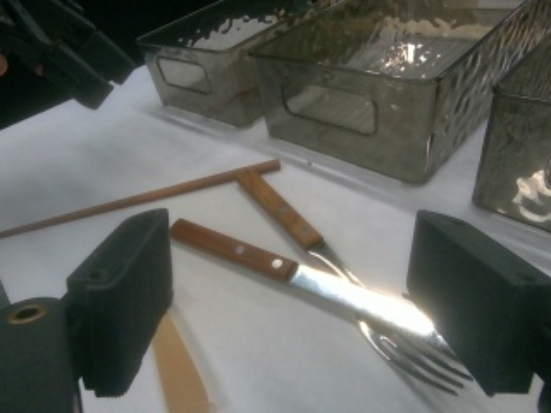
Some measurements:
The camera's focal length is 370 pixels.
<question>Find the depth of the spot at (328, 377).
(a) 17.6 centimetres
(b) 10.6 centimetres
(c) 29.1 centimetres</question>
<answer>(a) 17.6 centimetres</answer>
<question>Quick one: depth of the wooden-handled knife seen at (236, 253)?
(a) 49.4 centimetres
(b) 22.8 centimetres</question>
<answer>(b) 22.8 centimetres</answer>
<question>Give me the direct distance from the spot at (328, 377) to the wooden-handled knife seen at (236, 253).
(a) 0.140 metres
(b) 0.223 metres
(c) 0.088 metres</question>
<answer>(c) 0.088 metres</answer>
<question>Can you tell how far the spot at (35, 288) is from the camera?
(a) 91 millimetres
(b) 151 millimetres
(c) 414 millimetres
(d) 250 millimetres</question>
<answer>(d) 250 millimetres</answer>
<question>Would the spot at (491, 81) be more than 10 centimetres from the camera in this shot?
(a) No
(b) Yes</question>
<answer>(b) Yes</answer>
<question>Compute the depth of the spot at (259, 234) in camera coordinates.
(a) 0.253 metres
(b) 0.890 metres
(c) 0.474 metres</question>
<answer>(a) 0.253 metres</answer>
